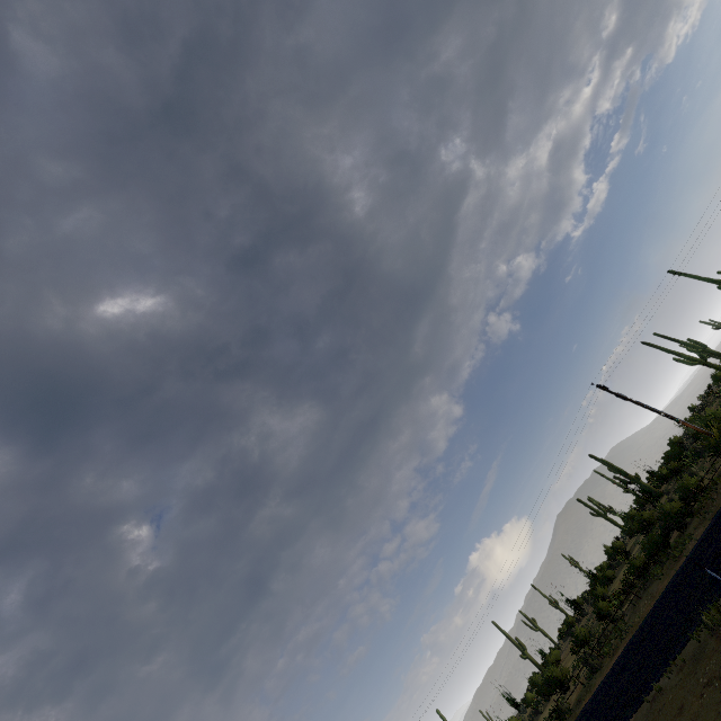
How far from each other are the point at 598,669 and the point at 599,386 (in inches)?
731

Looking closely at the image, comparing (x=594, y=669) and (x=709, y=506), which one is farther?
(x=594, y=669)

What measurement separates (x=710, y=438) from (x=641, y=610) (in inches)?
453

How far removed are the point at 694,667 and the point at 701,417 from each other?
2931 centimetres

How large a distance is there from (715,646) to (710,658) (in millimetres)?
413

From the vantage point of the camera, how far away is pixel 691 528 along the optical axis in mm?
21234

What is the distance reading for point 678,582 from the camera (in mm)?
17922

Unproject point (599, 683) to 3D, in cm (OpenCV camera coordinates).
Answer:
(1452, 1957, 2186)

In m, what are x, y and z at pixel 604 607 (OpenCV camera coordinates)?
(20.57, 20.86, 30.41)

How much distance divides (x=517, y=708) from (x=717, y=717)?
243ft

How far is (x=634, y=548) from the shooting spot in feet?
137

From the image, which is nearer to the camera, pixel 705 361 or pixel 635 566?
pixel 635 566

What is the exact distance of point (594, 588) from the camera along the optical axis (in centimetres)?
5491

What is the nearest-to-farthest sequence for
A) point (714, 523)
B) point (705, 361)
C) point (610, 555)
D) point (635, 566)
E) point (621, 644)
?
point (714, 523) < point (621, 644) < point (635, 566) < point (705, 361) < point (610, 555)

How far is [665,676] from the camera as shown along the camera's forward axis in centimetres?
1272

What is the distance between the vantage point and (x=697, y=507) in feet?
76.6

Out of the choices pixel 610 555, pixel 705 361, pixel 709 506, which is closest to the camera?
pixel 709 506

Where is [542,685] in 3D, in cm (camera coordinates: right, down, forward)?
(1964, 3508, 3891)

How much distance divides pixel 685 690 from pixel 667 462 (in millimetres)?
55085

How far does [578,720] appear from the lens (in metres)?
21.3

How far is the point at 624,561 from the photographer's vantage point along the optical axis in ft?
141

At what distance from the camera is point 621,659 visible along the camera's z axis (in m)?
20.0

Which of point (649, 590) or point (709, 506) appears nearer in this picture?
point (709, 506)
